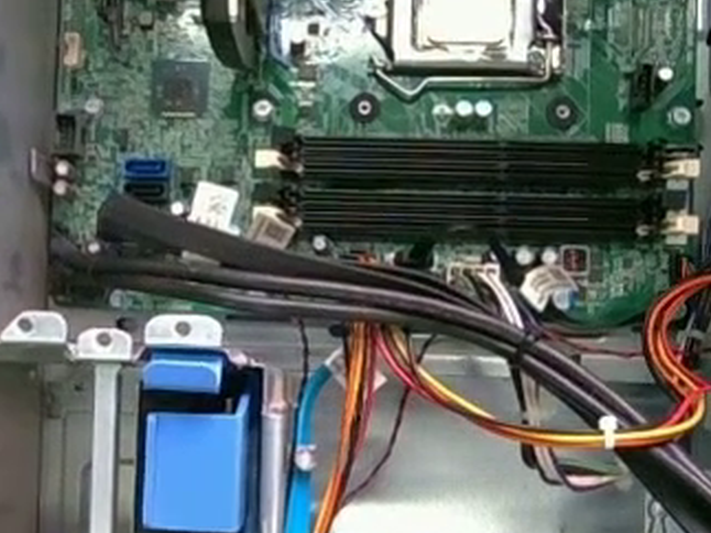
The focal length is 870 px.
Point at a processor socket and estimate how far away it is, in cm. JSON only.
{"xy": [474, 14], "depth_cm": 32.7}
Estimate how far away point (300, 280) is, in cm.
26.4
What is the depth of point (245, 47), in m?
0.299
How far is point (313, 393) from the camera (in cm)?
28.5
